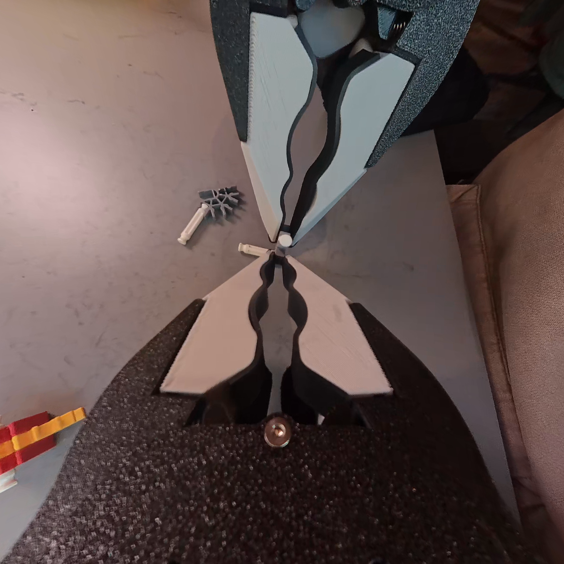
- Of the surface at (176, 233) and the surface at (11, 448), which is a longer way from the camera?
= surface at (176, 233)
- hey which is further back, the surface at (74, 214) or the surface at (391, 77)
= surface at (74, 214)
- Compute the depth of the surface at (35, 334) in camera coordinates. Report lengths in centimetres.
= 13.9
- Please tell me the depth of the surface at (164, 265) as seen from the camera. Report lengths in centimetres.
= 16.2
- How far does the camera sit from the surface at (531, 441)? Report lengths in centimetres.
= 14.8
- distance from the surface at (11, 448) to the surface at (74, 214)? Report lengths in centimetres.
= 13.4
